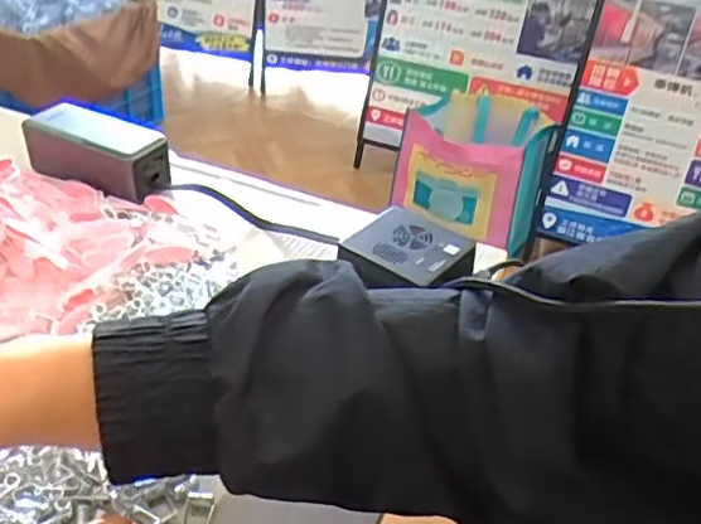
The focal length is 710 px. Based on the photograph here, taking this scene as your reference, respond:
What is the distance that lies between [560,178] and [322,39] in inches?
41.80

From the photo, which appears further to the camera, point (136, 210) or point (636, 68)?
point (636, 68)

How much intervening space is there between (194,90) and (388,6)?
2.899 feet

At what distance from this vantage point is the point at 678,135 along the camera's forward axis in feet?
5.56

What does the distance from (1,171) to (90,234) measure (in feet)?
0.53

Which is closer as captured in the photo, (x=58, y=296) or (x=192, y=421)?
(x=192, y=421)

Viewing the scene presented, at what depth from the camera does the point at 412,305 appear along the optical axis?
1.063 feet

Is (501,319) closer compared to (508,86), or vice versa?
(501,319)

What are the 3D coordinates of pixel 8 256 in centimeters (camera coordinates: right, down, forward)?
(-25.8, -0.4, 53.5)

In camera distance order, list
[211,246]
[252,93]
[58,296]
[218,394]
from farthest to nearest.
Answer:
[252,93] > [211,246] > [58,296] > [218,394]

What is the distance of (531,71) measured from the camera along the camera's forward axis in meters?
2.04

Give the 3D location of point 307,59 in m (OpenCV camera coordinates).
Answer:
(-0.150, -0.699, 2.459)

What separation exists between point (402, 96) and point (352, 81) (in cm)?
37.5

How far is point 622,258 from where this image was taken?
277 millimetres

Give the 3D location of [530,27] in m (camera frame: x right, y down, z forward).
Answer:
(0.515, -0.674, 2.038)

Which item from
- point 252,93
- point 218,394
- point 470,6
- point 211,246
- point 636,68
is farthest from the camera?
point 252,93

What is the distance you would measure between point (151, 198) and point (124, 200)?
2.3cm

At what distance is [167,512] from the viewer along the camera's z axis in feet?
1.25

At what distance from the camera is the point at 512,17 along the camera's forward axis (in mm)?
2023

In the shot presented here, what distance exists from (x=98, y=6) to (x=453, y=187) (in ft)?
3.56

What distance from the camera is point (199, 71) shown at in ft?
8.38

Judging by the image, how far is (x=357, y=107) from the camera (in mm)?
2492

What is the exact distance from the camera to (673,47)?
176.5 centimetres
